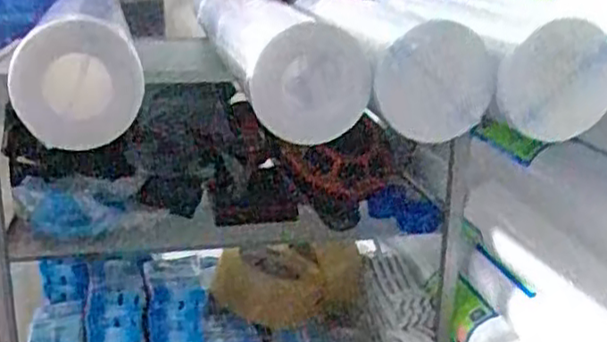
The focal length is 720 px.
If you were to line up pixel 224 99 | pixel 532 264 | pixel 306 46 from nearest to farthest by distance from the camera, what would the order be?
pixel 306 46 < pixel 224 99 < pixel 532 264

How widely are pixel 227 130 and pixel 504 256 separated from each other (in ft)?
0.845

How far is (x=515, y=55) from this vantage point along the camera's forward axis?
1.139ft

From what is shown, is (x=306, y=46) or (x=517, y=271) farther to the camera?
(x=517, y=271)

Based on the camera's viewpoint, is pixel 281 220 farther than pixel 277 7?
Yes

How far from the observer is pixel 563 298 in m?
0.579

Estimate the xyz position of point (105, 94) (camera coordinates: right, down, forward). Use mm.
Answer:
(-91, -35, 326)

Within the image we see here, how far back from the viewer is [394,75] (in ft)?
1.175

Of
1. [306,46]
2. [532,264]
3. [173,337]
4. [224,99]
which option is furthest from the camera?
[173,337]

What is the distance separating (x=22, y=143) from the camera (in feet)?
1.845

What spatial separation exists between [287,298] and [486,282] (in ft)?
0.702

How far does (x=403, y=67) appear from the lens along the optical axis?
0.357 meters

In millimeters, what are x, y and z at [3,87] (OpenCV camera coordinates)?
(-206, -58, 485)

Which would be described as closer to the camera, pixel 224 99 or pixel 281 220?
pixel 224 99

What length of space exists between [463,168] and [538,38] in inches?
12.02

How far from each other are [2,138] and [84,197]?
0.287ft

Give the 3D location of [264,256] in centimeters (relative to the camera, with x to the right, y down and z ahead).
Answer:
(-3.8, 8.4, 70.3)

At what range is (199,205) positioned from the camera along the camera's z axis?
2.114 ft

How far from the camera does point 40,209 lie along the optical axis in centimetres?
60.9

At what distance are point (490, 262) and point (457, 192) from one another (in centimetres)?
6.8

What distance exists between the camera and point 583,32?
343mm

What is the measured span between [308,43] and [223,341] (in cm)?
38.8

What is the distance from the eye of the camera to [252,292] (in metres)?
0.741
